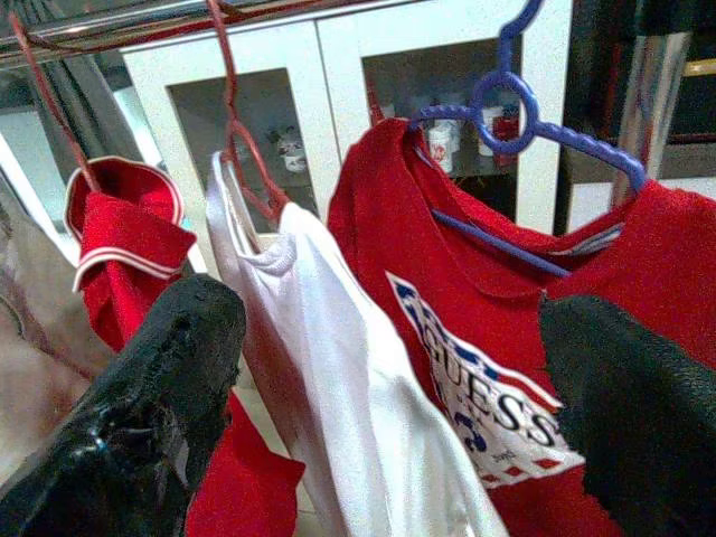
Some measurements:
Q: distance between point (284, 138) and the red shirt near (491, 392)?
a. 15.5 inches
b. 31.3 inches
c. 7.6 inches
b
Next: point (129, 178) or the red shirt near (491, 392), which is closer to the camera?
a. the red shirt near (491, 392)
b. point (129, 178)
a
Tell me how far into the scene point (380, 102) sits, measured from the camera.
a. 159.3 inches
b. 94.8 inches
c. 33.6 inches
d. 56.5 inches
c
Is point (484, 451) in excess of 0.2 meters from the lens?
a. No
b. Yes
b
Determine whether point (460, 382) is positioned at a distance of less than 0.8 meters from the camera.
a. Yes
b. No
a
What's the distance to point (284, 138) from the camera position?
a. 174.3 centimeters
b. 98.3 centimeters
b
